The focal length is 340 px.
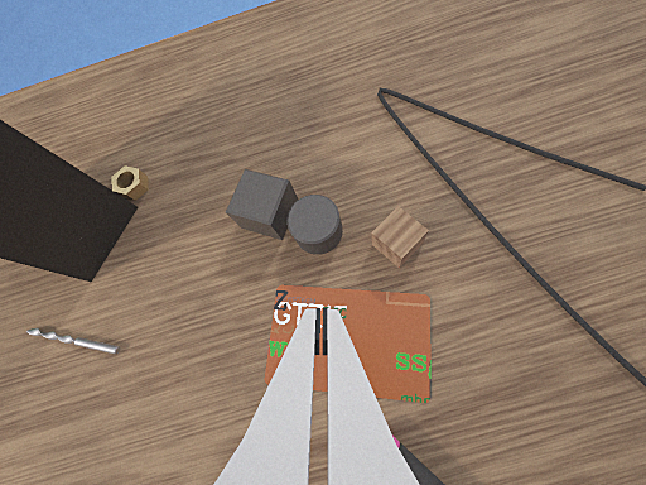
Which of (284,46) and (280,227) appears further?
(284,46)

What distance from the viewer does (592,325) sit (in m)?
0.17

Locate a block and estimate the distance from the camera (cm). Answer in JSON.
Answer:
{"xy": [399, 236], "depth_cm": 17.7}

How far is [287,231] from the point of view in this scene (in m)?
0.21

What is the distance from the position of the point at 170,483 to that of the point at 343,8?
328 millimetres

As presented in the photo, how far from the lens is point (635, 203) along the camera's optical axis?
185mm

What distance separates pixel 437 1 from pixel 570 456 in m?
0.29

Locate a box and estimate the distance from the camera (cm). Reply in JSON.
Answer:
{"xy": [54, 210], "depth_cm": 17.9}

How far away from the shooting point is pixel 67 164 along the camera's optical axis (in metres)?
0.18

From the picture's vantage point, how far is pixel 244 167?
22.9 centimetres

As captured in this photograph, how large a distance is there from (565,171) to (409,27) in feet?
0.48

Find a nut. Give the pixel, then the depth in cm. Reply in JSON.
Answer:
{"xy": [126, 179], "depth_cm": 23.5}

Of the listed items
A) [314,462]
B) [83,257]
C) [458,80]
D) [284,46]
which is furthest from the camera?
[284,46]

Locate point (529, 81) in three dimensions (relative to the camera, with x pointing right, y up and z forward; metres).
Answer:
(0.132, 0.103, 0.218)

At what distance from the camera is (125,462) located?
0.18 meters

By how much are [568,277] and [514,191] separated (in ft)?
0.18

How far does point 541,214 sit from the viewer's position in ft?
0.63

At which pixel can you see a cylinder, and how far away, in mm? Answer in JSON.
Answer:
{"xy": [316, 224], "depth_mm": 184}

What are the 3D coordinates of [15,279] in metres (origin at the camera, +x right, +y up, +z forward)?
(-0.204, -0.025, 0.226)

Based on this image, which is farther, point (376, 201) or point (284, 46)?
point (284, 46)

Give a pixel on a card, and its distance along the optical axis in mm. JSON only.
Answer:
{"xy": [374, 332], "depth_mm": 183}

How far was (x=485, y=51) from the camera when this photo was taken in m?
0.23
